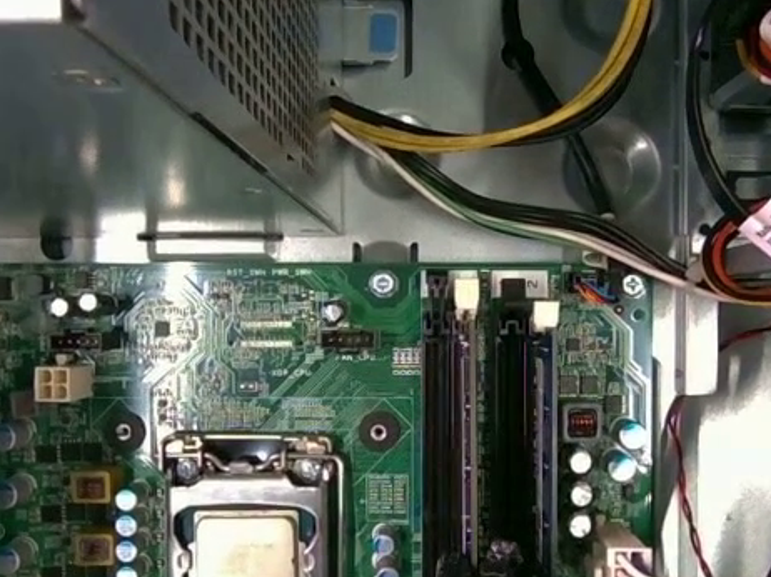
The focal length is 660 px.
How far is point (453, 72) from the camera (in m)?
0.204
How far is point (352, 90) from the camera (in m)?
0.205
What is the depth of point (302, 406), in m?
0.194
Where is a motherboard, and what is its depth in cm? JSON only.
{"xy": [179, 466], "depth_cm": 19.1}
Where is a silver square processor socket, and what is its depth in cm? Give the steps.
Location: (246, 549)
Opposite edges: (192, 566), (299, 566)
Apparent size = 299 - 192 = 107 px
True size ≈ 3.1 cm
Depth = focal length * true size / apparent size = 660 * 3.1 / 107 = 19.1 cm
